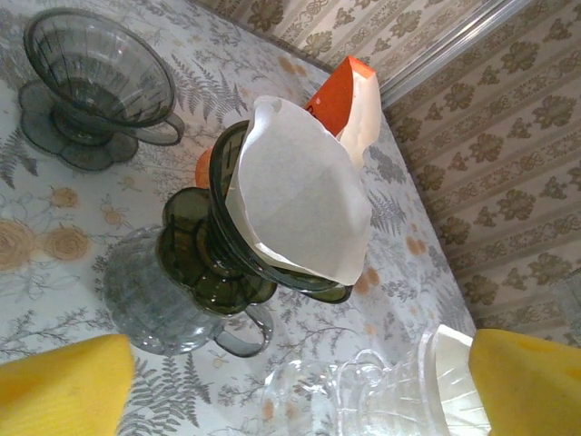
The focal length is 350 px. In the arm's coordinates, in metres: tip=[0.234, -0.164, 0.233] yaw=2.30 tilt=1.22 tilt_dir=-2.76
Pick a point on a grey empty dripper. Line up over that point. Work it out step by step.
Grey empty dripper: pixel (100, 91)
Going straight down, the gripper lands at: (72, 423)
Error right in the picture ≈ -0.071 m (as if seen from straight overhead; perspective puts the point's pixel right of the landing spot)
Error up in the picture ≈ 0.243 m
Picture right, in the arm's axes = (cos(yaw), sin(yaw)) = (cos(2.30), sin(2.30)) = (-0.666, 0.746)
Picture up, in the arm's axes = (-sin(yaw), cos(yaw)) = (-0.746, -0.666)
Move = error right × picture right + error up × picture up = -0.071 × (-0.666, 0.746) + 0.243 × (-0.746, -0.666) = (-0.134, -0.215) m
New position = tip + move = (0.234, -0.164) + (-0.134, -0.215) = (0.100, -0.379) m
Distance to move = √((-0.134)² + (-0.215)²) = 0.253 m
Lined up before the move (within 0.02 m)? 0.253 ≥ 0.02, so no
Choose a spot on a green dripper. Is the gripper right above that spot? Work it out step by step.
Green dripper: pixel (209, 263)
Going straight down, the gripper lands at: (72, 423)
Error right in the picture ≈ 0.028 m
Error up in the picture ≈ 0.086 m
Picture right, in the arm's axes = (cos(yaw), sin(yaw)) = (cos(2.30), sin(2.30)) = (-0.666, 0.746)
Picture up, in the arm's axes = (-sin(yaw), cos(yaw)) = (-0.746, -0.666)
Move = error right × picture right + error up × picture up = 0.028 × (-0.666, 0.746) + 0.086 × (-0.746, -0.666) = (-0.083, -0.036) m
New position = tip + move = (0.234, -0.164) + (-0.083, -0.036) = (0.151, -0.200) m
Distance to move = √((-0.083)² + (-0.036)²) = 0.090 m
Lined up (within 0.02 m)? 0.090 ≥ 0.02, so no
